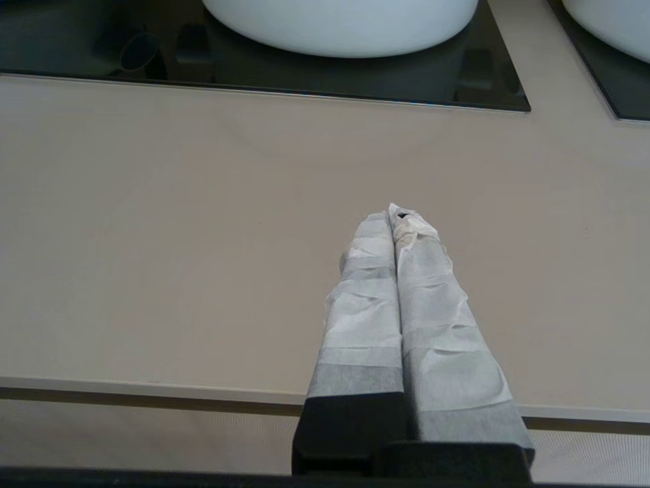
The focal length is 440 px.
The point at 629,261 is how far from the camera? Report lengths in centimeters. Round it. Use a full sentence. The point at 629,261 sits 28 centimeters from the camera.
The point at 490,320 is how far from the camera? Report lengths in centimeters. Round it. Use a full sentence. The point at 490,320 sits 25 centimeters from the camera.
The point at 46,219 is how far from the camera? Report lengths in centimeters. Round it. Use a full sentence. The point at 46,219 sits 31 centimeters from the camera.
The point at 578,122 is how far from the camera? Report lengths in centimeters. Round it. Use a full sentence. The point at 578,122 sits 37 centimeters from the camera.
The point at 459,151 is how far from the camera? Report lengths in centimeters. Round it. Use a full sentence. The point at 459,151 sits 34 centimeters from the camera.
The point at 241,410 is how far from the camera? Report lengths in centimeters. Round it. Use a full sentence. The point at 241,410 sits 23 centimeters from the camera.
